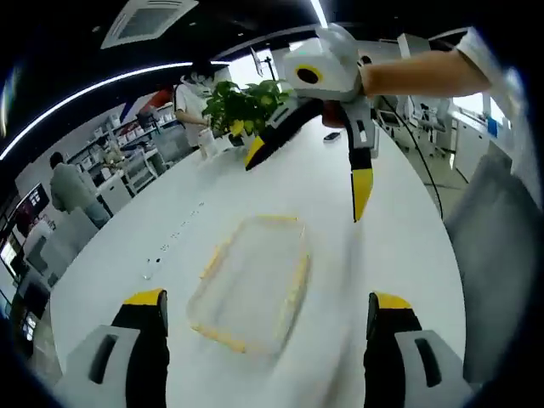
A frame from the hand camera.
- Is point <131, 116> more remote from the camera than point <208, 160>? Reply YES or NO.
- YES.
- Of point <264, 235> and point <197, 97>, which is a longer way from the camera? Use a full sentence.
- Of point <264, 235> and point <197, 97>, the camera is farther from point <197, 97>.
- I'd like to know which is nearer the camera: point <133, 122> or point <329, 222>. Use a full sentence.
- Between point <133, 122> and point <329, 222>, the one closer to the camera is point <329, 222>.
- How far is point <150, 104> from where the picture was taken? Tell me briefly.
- The depth at point <150, 104> is 4.38 m.
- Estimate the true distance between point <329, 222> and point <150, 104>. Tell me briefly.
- The distance separating point <329, 222> and point <150, 104> is roughly 6.85 m.
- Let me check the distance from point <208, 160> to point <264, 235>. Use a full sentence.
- The segment joining point <208, 160> and point <264, 235> has a length of 0.68 m.
